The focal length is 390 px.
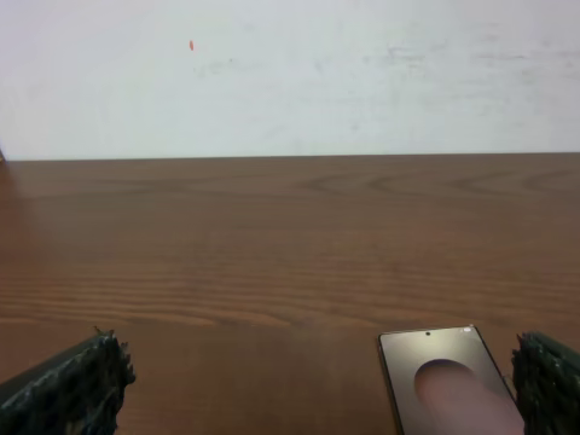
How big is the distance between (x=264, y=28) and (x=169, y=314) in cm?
39.2

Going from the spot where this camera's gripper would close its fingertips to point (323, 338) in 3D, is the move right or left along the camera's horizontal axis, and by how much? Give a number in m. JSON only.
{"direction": "right", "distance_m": 0.022}

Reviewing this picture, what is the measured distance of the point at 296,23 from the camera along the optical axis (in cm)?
52.2

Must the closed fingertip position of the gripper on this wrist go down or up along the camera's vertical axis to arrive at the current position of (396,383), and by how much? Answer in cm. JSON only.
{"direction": "down", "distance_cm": 8.1}

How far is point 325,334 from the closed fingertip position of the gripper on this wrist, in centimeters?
22.6

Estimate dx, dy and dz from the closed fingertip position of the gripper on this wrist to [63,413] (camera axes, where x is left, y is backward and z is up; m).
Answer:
(0.048, 0.018, -0.004)

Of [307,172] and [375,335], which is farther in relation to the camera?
[307,172]

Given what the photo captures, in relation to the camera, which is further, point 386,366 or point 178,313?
point 178,313

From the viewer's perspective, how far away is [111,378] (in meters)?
0.09

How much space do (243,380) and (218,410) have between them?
27 millimetres

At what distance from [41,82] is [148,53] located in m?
0.18

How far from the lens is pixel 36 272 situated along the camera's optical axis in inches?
16.11

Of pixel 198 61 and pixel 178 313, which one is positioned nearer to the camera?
pixel 178 313

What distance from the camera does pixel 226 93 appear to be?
0.58m

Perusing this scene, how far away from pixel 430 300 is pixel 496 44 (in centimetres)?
37.9

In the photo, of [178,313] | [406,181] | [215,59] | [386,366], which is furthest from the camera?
[215,59]

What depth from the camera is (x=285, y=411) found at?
0.850 ft

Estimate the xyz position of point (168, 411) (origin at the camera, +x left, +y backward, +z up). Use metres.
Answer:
(0.081, -0.266, -0.130)

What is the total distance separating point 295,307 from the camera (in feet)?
1.12

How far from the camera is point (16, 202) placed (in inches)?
21.61

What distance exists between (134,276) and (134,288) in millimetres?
19

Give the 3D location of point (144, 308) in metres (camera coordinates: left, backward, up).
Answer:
(0.128, -0.354, -0.081)

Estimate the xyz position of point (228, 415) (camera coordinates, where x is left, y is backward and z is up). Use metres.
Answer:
(0.040, -0.260, -0.130)

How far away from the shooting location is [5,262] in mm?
428

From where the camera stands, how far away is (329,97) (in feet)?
1.85

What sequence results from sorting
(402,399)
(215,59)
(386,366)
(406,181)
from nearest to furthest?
(402,399), (386,366), (406,181), (215,59)

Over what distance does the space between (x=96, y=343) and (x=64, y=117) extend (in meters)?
0.65
